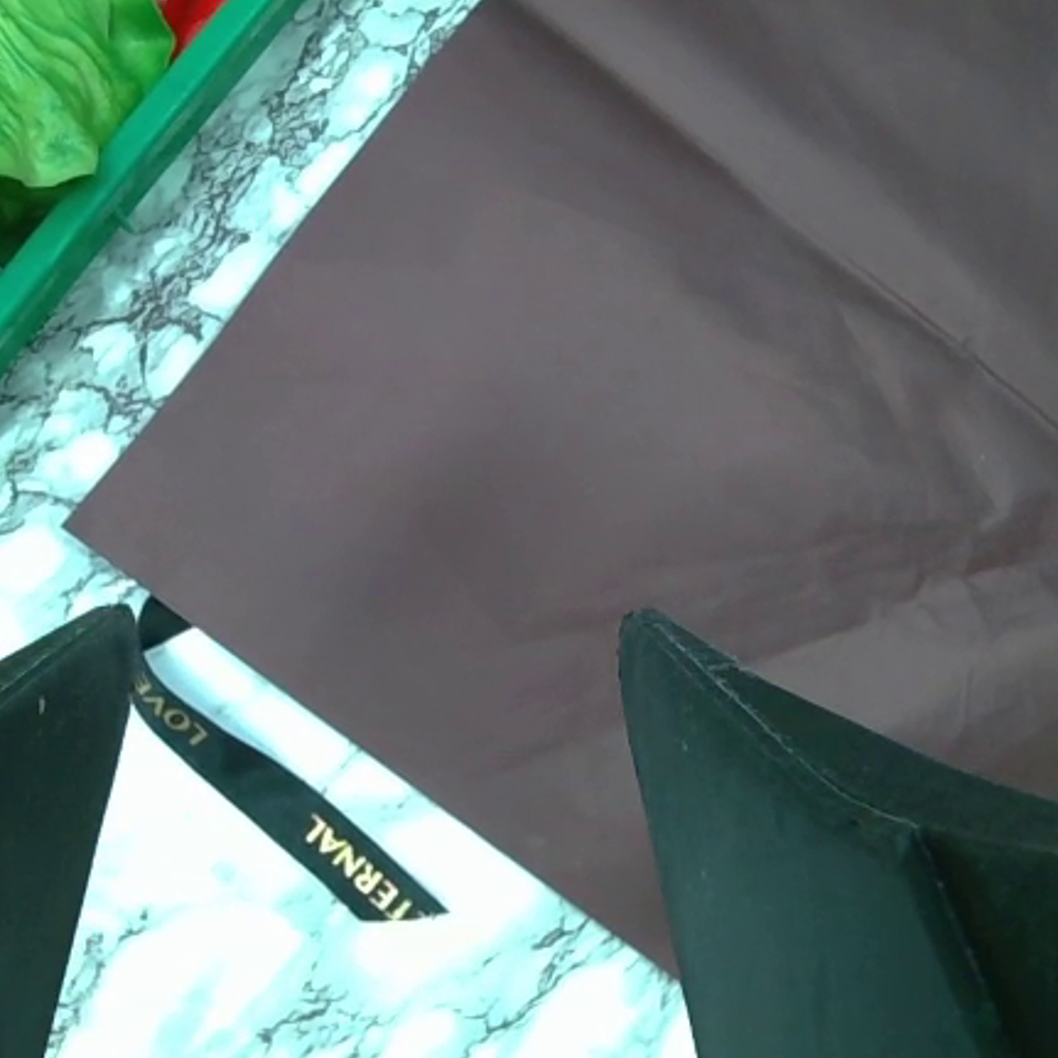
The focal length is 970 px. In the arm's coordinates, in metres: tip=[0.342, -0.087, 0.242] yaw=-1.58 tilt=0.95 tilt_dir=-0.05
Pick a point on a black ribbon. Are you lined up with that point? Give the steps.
Black ribbon: pixel (256, 786)
Going straight down, the gripper lands at: (366, 601)
Gap right in the image ≈ -0.041 m
Gap up in the image ≈ -0.070 m
Image right, in the arm's axes = (cos(yaw), sin(yaw)) = (cos(-1.58), sin(-1.58)) = (-0.009, -1.000)
Image up, in the arm's axes = (-sin(yaw), cos(yaw)) = (1.000, -0.009)
Move = gap right × image right + gap up × image up = -0.041 × (-0.009, -1.000) + (-0.070) × (1.000, -0.009) = (-0.070, 0.042) m
New position = tip + move = (0.342, -0.087) + (-0.070, 0.042) = (0.272, -0.045) m
Length of the move = √((-0.070)² + 0.042²) = 0.082 m
Lined up (within 0.02 m)? 0.082 ≥ 0.02, so no
